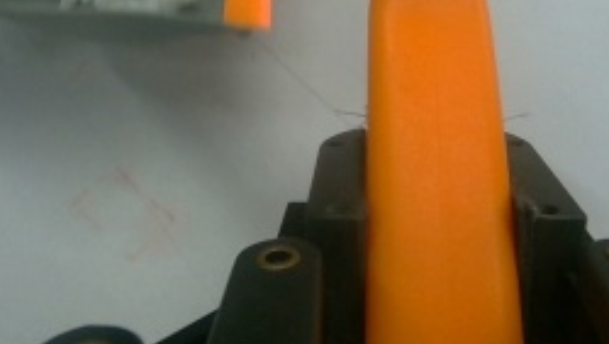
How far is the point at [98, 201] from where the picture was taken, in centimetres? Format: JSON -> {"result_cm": 24.5}
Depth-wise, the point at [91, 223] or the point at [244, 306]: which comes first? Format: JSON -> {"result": "point at [244, 306]"}
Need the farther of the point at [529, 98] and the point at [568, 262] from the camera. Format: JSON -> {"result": "point at [529, 98]"}
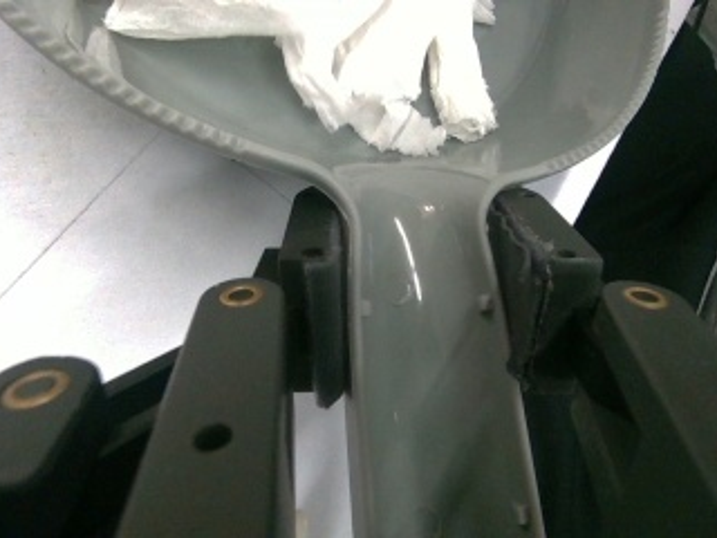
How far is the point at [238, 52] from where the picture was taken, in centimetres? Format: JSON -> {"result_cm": 11.0}
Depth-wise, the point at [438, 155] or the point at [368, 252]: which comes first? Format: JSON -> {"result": "point at [368, 252]"}
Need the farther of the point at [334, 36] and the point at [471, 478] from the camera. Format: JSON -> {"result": "point at [334, 36]"}
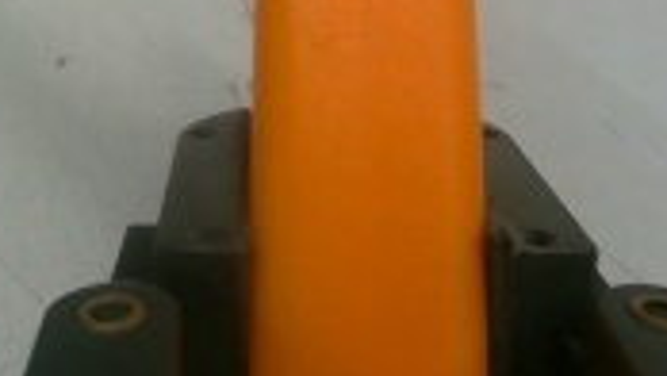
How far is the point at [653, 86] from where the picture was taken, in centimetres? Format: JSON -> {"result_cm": 21.1}
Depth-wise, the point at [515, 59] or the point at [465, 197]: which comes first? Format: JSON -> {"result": "point at [465, 197]"}
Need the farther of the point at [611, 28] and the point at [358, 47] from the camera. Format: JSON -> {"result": "point at [611, 28]"}
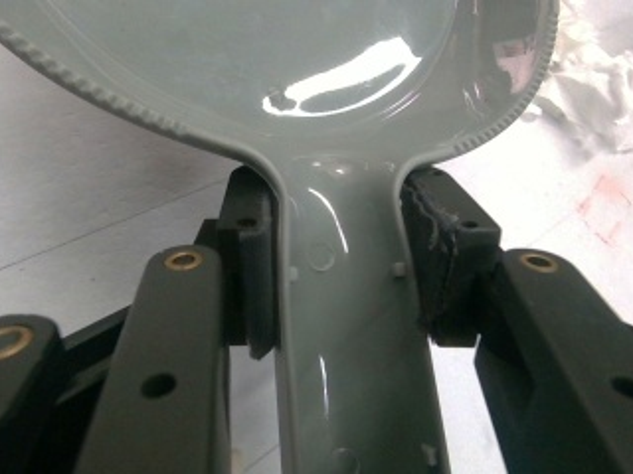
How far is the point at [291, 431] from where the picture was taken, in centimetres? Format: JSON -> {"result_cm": 7.8}
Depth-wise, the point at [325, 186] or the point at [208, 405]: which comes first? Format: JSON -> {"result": "point at [208, 405]"}
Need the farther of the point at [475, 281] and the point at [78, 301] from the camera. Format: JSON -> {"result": "point at [78, 301]"}
